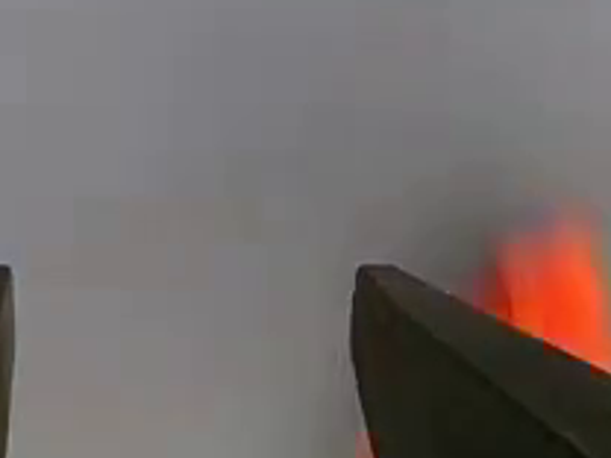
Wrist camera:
Taking depth into account, the surface at (315, 157) and the surface at (165, 242) are 40 mm apart.
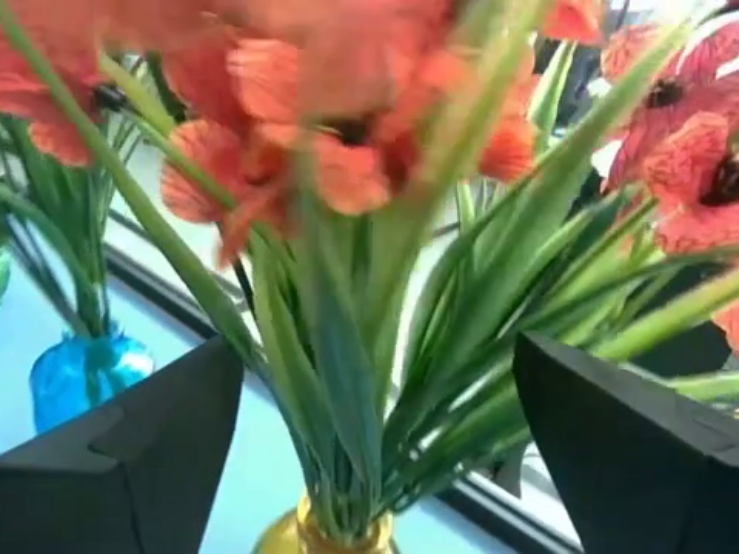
Taking depth into account, the surface at (507, 228) and the surface at (214, 393) are 68 mm apart.
